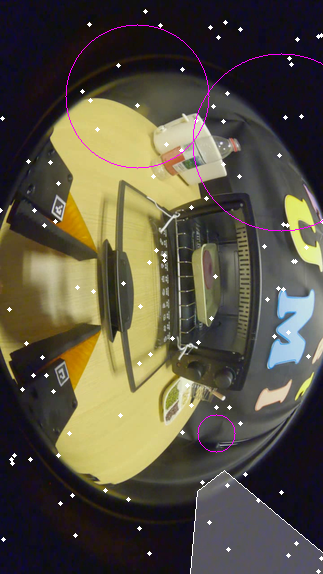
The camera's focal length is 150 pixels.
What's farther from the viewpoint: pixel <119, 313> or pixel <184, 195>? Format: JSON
{"value": "pixel <184, 195>"}
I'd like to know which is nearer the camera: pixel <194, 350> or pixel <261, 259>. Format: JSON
{"value": "pixel <194, 350>"}
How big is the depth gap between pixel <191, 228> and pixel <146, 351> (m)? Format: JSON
{"value_m": 0.049}
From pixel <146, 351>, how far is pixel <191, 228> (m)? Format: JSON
{"value_m": 0.273}
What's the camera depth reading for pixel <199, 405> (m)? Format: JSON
{"value_m": 0.546}
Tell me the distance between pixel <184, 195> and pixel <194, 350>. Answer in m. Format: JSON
{"value_m": 0.441}
